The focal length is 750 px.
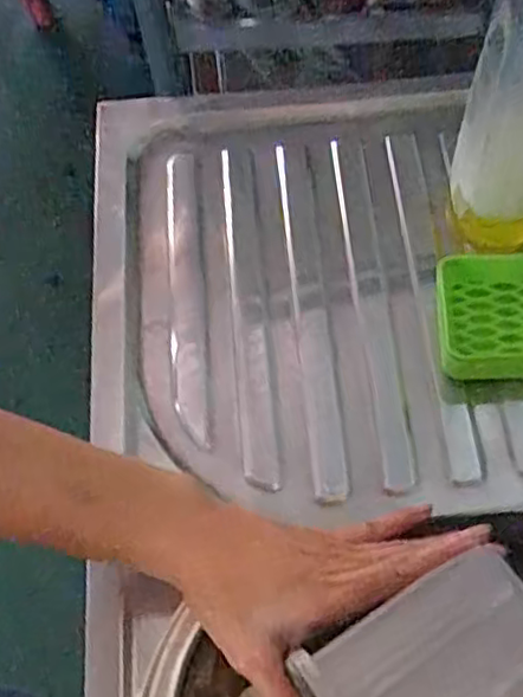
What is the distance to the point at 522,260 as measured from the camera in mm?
473

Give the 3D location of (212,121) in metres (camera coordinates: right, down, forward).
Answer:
(-0.033, -0.166, 0.589)

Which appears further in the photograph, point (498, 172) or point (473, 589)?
point (498, 172)

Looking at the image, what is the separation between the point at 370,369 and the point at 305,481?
0.317 feet

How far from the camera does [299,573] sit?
351mm

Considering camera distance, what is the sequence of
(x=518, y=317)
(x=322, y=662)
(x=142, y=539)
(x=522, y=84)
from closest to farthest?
(x=322, y=662)
(x=142, y=539)
(x=522, y=84)
(x=518, y=317)

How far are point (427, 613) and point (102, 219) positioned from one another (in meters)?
0.352

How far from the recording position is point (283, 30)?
0.838 meters

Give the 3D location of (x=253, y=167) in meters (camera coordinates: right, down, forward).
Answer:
(-0.002, -0.136, 0.595)

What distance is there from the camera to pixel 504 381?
0.452 meters

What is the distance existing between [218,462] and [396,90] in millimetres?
322

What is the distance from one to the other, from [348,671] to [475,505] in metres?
0.145

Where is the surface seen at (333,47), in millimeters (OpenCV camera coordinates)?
(83, -324, 849)

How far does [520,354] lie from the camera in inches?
17.58

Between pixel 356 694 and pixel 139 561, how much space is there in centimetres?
11.6

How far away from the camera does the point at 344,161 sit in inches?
22.97

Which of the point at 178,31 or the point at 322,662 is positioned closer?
the point at 322,662

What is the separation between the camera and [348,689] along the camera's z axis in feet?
0.975

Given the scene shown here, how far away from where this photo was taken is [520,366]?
44.8 cm

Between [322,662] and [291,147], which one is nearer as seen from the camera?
[322,662]

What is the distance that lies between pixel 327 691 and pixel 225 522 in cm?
9.7

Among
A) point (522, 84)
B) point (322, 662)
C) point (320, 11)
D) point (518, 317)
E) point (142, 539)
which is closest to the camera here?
point (322, 662)

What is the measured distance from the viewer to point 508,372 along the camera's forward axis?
44.8 centimetres
